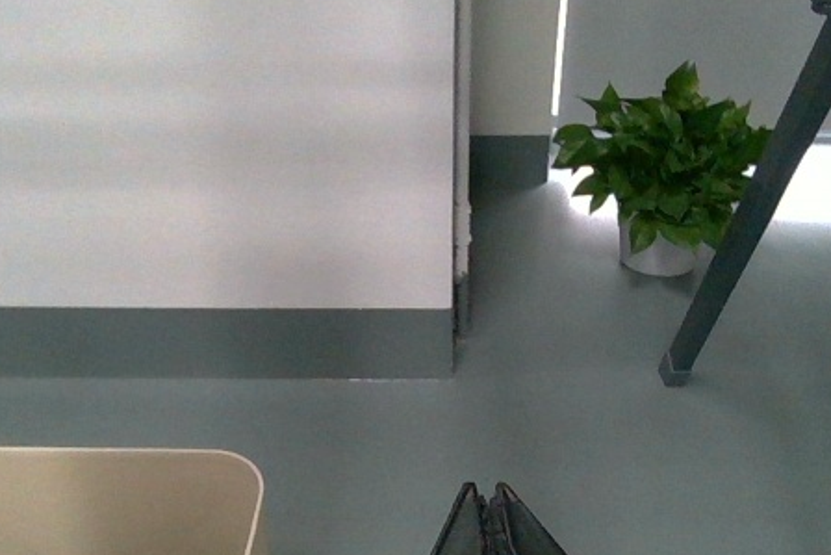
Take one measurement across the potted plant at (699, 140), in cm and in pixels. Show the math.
Physical size ≈ 28.0 cm
Edges: (616, 199), (748, 106)
Size in the image = √((748 − 616)² + (199 − 106)²) = 161 px
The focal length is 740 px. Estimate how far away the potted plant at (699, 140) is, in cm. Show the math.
Distance = focal length × physical size ÷ size in the image = 740 × 28.0 ÷ 161 = 128.7 cm
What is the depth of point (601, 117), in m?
1.401
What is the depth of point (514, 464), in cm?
93.8
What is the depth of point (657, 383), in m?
1.097
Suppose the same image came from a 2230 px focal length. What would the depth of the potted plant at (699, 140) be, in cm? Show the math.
Distance = focal length × physical size ÷ size in the image = 2230 × 28.0 ÷ 161 = 387.8 cm
